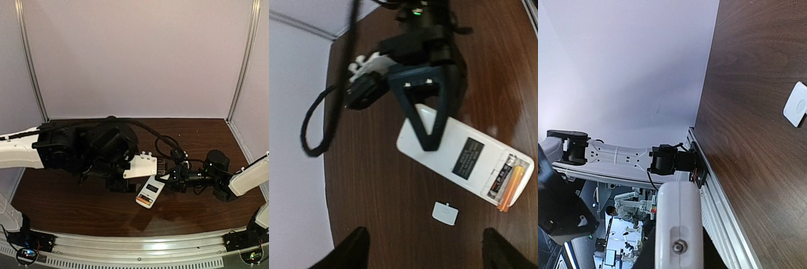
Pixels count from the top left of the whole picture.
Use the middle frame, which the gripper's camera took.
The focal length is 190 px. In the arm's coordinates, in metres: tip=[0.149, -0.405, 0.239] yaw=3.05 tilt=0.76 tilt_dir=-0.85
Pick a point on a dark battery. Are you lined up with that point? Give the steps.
Dark battery: pixel (500, 177)
Spot straight below the gripper: (506, 180)
Offset right in the image ≈ 0.020 m, ignoring height (the point only appears left of the landing spot because of the viewpoint)
Offset up in the image ≈ 0.024 m
Image right, in the arm's axes = (cos(yaw), sin(yaw)) = (cos(3.05), sin(3.05)) = (-0.996, 0.091)
Image up, in the arm's axes = (-sin(yaw), cos(yaw)) = (-0.091, -0.996)
Move = offset right * image right + offset up * image up = 0.020 * (-0.996, 0.091) + 0.024 * (-0.091, -0.996) = (-0.022, -0.022) m
Target = tip + move = (0.149, -0.405) + (-0.022, -0.022) = (0.127, -0.427) m
Distance to move = sqrt((-0.022)^2 + (-0.022)^2) = 0.031 m
Lined up (within 0.02 m)? 0.031 >= 0.02, so no
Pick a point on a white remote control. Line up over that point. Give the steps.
White remote control: pixel (446, 159)
Spot straight below the gripper: (506, 180)
Offset right in the image ≈ -0.029 m
Offset up in the image ≈ 0.040 m
Image right, in the arm's axes = (cos(yaw), sin(yaw)) = (cos(3.05), sin(3.05)) = (-0.996, 0.091)
Image up, in the arm's axes = (-sin(yaw), cos(yaw)) = (-0.091, -0.996)
Move = offset right * image right + offset up * image up = -0.029 * (-0.996, 0.091) + 0.040 * (-0.091, -0.996) = (0.025, -0.042) m
Target = tip + move = (0.149, -0.405) + (0.025, -0.042) = (0.174, -0.447) m
Distance to move = sqrt(0.025^2 + (-0.042)^2) = 0.049 m
Lined up to begin with (within 0.02 m)? 0.049 >= 0.02, so no
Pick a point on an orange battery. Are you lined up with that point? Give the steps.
Orange battery: pixel (511, 187)
Spot straight below the gripper: (506, 180)
Offset right in the image ≈ 0.031 m
Offset up in the image ≈ 0.015 m, ignoring height (the point only appears below the landing spot because of the viewpoint)
Image right, in the arm's axes = (cos(yaw), sin(yaw)) = (cos(3.05), sin(3.05)) = (-0.996, 0.091)
Image up, in the arm's axes = (-sin(yaw), cos(yaw)) = (-0.091, -0.996)
Move = offset right * image right + offset up * image up = 0.031 * (-0.996, 0.091) + 0.015 * (-0.091, -0.996) = (-0.032, -0.012) m
Target = tip + move = (0.149, -0.405) + (-0.032, -0.012) = (0.117, -0.417) m
Distance to move = sqrt((-0.032)^2 + (-0.012)^2) = 0.034 m
Lined up (within 0.02 m)? 0.034 >= 0.02, so no
